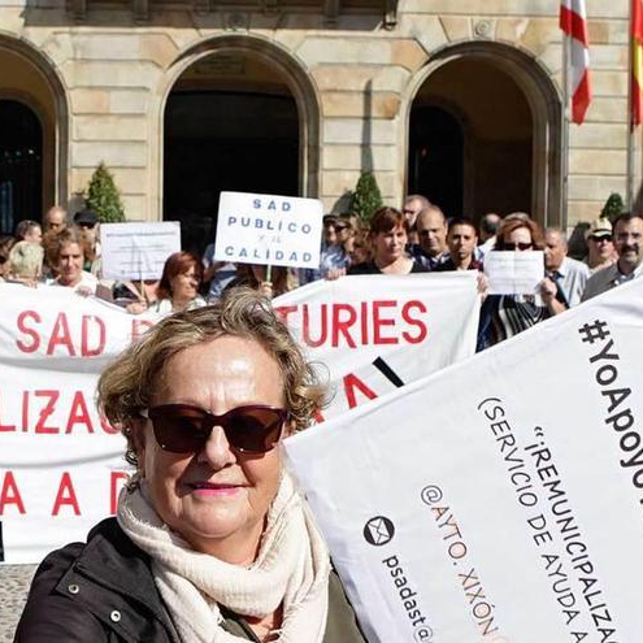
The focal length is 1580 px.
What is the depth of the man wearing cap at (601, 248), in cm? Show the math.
Endpoints: (599, 218), (599, 269)
Real size ≈ 36.3 cm
Size in the image = 269 − 218 = 51 px
Depth = focal length × real size ÷ size in the image = 1580 × 36.3 ÷ 51 = 1124.6 cm
